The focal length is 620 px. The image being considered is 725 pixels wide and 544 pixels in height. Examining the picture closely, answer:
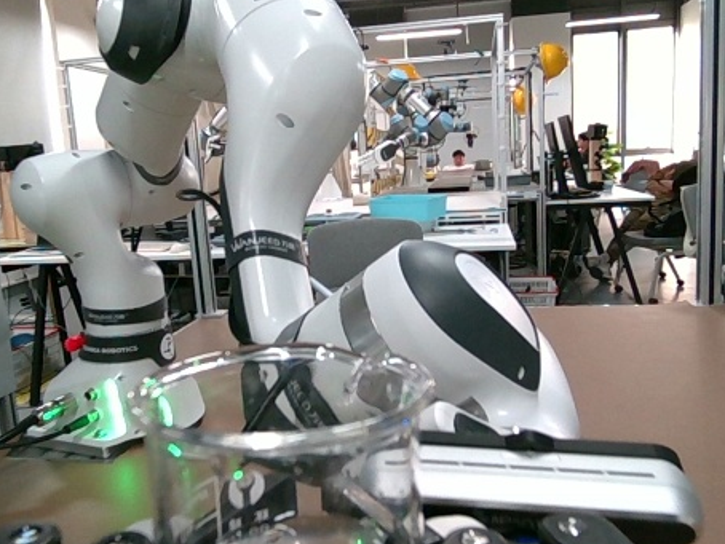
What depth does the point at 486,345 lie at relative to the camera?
14.03 inches

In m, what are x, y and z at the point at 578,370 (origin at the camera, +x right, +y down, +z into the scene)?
(0.349, 0.159, 1.002)

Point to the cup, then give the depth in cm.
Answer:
(285,488), 9.5 cm

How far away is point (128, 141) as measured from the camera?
70.5 cm

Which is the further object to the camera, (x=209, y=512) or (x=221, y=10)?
(x=221, y=10)

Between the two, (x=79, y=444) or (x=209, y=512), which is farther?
(x=79, y=444)

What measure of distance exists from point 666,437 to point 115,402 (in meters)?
0.706

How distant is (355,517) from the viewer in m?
0.100

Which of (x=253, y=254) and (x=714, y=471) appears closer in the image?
(x=253, y=254)

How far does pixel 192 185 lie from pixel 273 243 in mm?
392

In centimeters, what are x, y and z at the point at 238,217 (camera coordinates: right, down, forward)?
(-10.0, -4.4, 49.6)

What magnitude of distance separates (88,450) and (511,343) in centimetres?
65.3

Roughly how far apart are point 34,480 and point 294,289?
0.502m

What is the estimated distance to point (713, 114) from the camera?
1270 mm

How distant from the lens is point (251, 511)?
95mm

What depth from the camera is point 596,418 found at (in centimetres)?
83.3

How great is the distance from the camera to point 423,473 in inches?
10.11

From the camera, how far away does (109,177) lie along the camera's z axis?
0.744m
